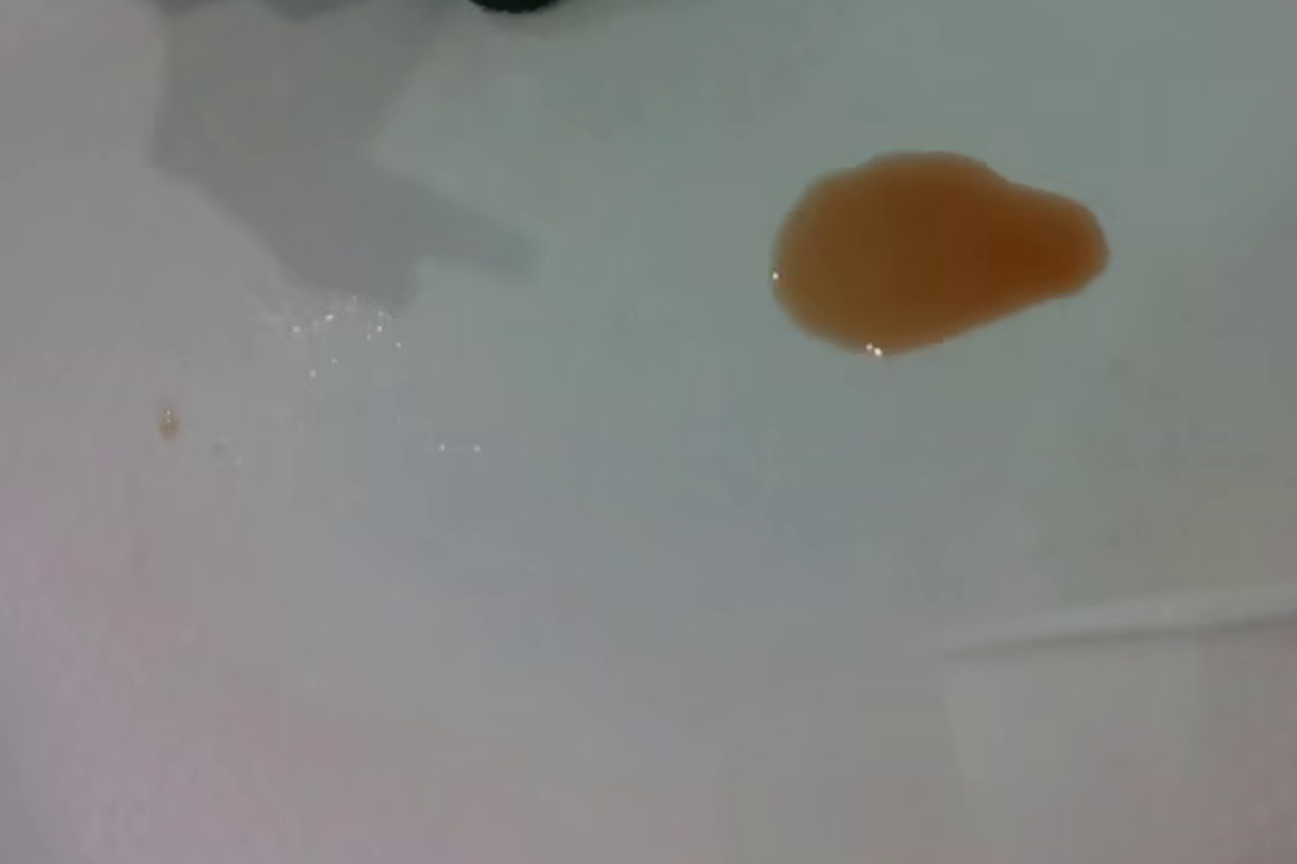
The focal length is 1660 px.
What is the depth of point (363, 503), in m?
0.245
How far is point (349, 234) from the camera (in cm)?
26.5
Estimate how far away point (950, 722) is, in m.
0.220
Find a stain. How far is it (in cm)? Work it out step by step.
Location: (906, 250)
Edge pixels: (777, 297), (1059, 197)
Span in pixels = sqrt((1059 - 777)^2 + (297 - 197)^2) = 299 px
Real span ≈ 4.5 cm
Depth = focal length * real span / span in pixels = 1660 * 4.5 / 299 = 25.0 cm
